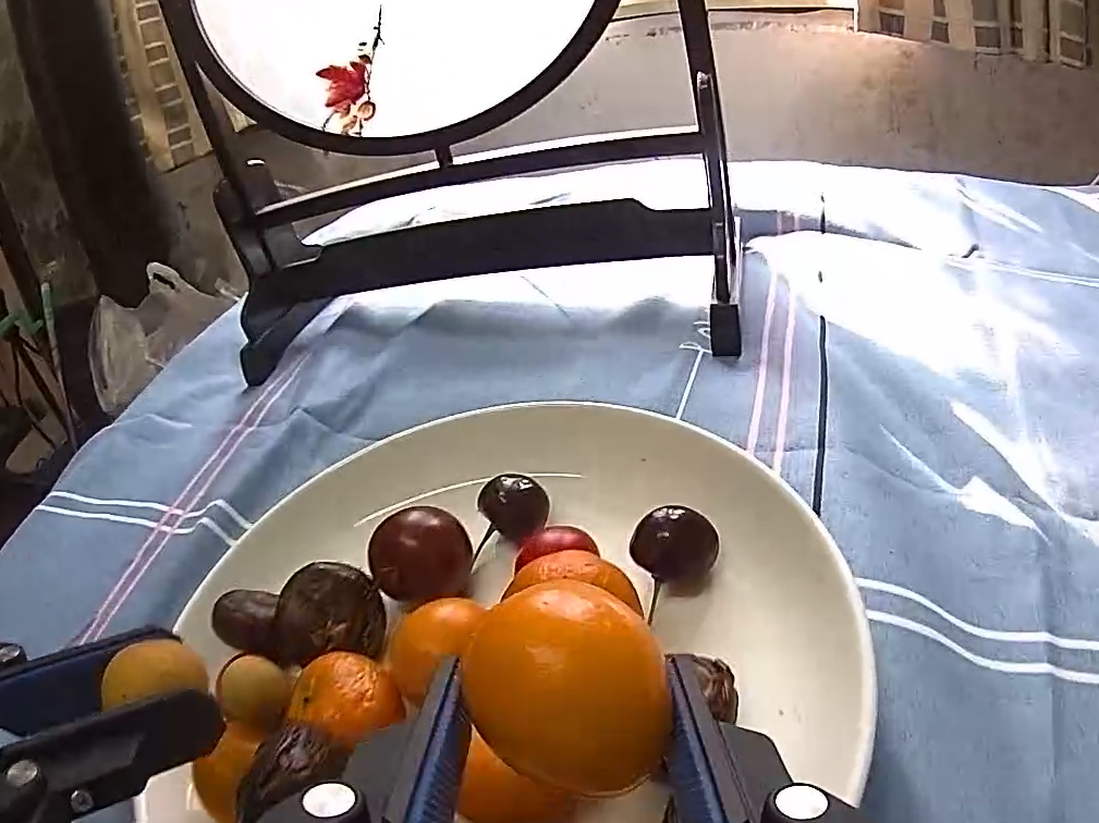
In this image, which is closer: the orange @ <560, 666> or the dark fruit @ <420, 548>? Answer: The orange
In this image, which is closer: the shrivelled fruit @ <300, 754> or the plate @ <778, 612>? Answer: The shrivelled fruit
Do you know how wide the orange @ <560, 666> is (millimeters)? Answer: 33 millimeters
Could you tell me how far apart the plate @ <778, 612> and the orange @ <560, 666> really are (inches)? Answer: 5.3 inches
